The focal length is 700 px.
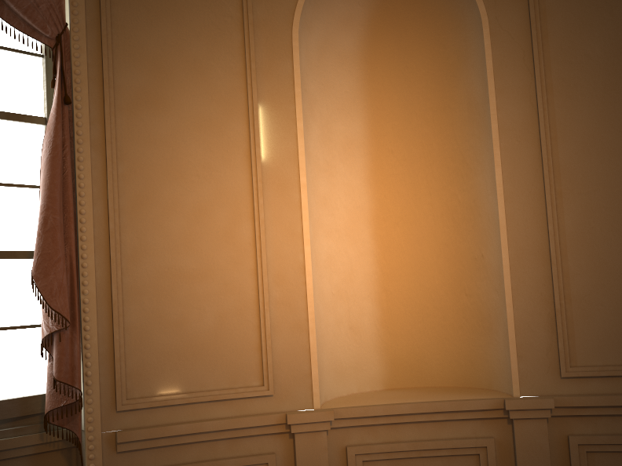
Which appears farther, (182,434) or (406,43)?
(406,43)

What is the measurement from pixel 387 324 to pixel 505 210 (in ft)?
2.96

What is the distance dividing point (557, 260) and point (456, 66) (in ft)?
3.79

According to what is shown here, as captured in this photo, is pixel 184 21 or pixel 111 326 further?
pixel 184 21

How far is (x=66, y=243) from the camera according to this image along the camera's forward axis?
2.96 metres

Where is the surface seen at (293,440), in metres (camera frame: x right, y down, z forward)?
(-0.08, 0.96, 3.21)

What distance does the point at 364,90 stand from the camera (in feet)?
12.6

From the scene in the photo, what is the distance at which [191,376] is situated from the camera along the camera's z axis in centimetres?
314

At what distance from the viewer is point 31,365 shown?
3089 millimetres

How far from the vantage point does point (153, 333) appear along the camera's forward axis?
3.11m

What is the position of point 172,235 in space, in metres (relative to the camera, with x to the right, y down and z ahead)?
(-0.63, 0.01, 3.17)

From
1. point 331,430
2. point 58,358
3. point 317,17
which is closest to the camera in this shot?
point 58,358

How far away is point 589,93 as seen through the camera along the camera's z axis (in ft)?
10.6

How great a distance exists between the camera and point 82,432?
3.12m

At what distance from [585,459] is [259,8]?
8.52ft

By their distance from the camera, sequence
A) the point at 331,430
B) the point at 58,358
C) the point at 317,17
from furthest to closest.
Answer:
1. the point at 317,17
2. the point at 331,430
3. the point at 58,358

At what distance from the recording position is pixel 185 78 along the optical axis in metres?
3.26

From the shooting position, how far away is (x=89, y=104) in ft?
10.2

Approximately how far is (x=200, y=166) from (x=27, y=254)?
0.86 metres

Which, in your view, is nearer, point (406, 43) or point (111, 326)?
point (111, 326)

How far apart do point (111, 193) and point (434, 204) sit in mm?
1673

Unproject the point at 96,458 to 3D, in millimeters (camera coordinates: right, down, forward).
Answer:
(-914, 961, 2963)

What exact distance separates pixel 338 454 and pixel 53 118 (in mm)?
1968
